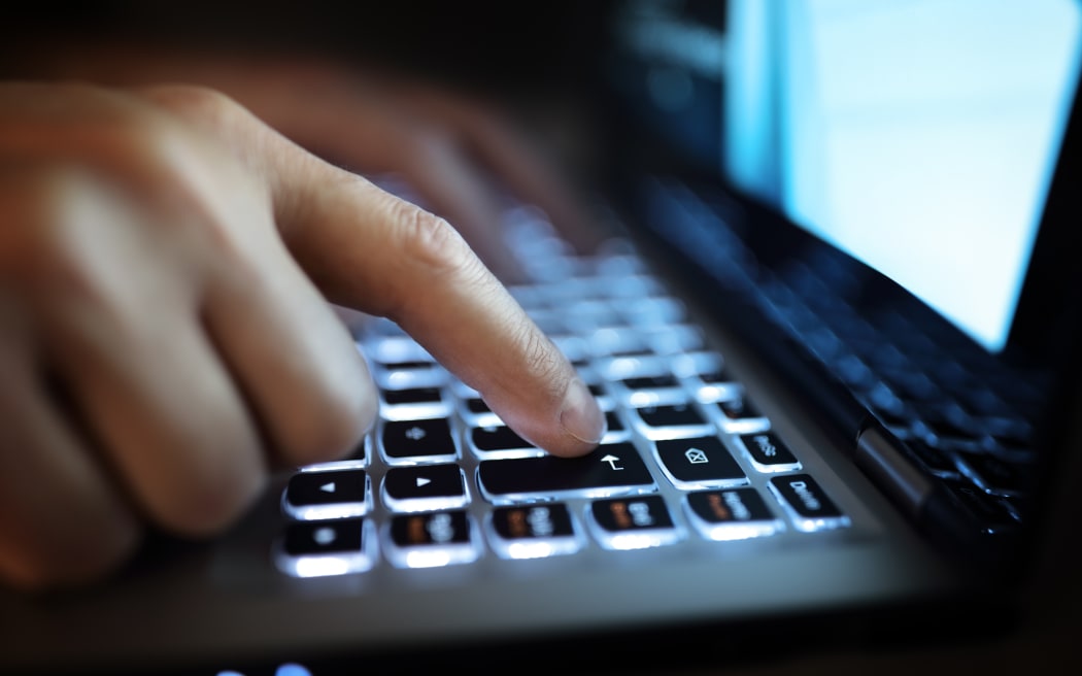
Please tell me how long the keyboard key seen at (566, 475) is. (in cm) No need to be exact.
3 centimetres.
What's the as-the-crow-flies distance from the arrow key seen at (327, 495) to the backlit keyboard seen at (538, 495)? (in cm) No need to be exact.
4 centimetres.
